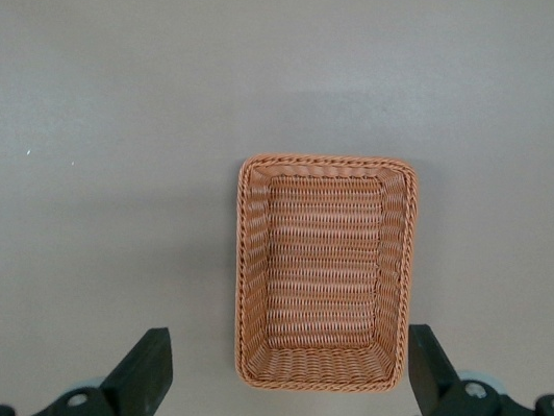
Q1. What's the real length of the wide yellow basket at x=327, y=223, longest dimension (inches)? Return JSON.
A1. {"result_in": 13.3}

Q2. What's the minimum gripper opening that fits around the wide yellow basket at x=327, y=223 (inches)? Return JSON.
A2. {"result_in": 9.5}

